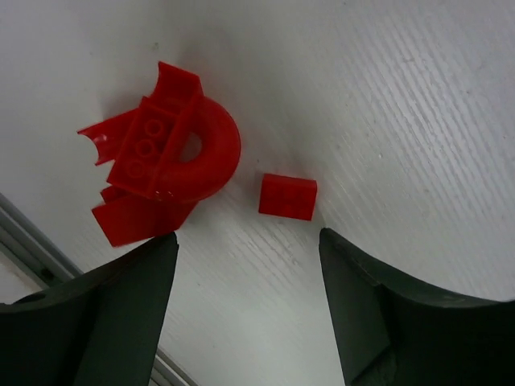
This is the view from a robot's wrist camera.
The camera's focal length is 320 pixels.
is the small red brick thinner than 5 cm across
yes
